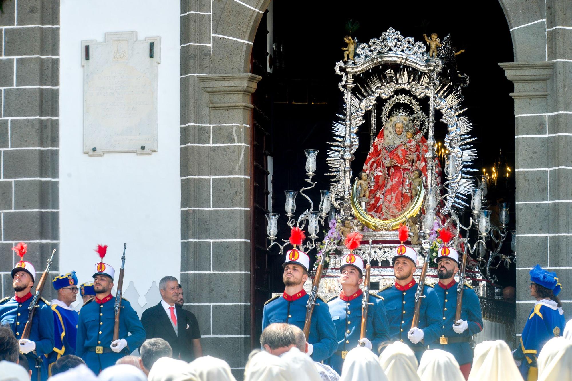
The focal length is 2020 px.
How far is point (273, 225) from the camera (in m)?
20.625
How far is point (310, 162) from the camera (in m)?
21.109
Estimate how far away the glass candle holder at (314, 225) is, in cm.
2090.6
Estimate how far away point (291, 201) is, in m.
20.984
